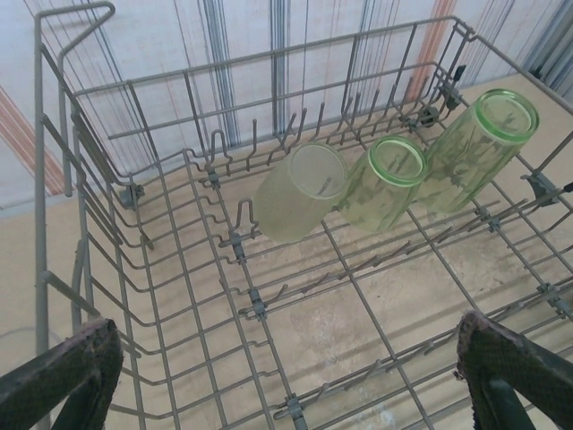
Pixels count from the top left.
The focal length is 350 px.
Point column 457, row 112 sits deeper in the scene than point column 171, row 383, by 24.7 cm.
The estimated depth of point column 413, row 181 from the camera is 34.8 cm.
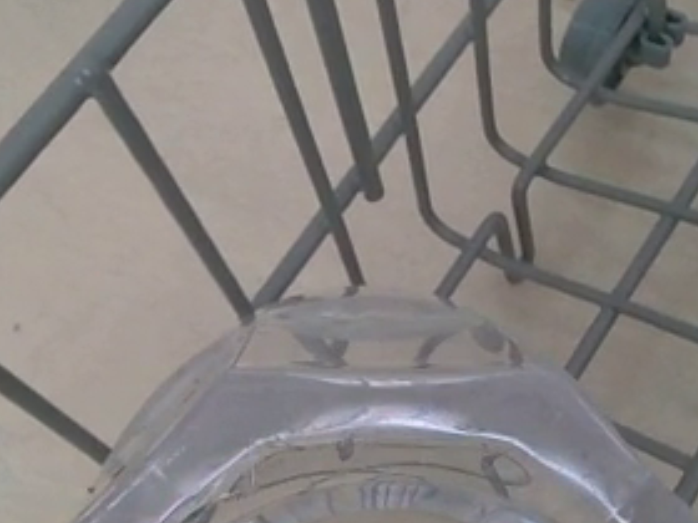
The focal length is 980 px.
Point column 300, row 73 sits deeper in the scene than point column 425, row 422, by 26.7 cm.
The estimated depth of point column 71, row 491 from the camera is 28.2 cm.
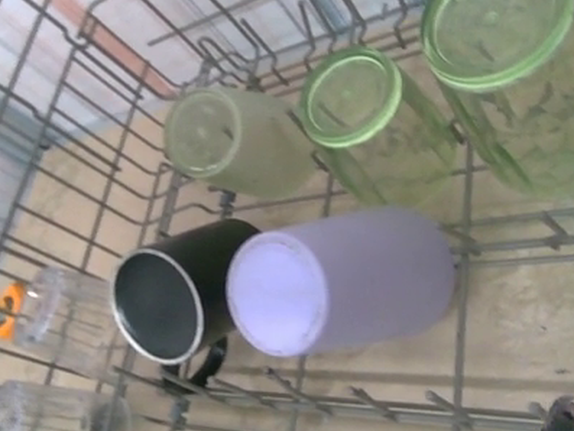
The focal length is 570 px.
Point column 39, row 287 sits deeper in the scene than point column 337, row 320, by 17.5 cm.
The estimated depth of point column 545, row 48 from the camera is 22.6 cm.
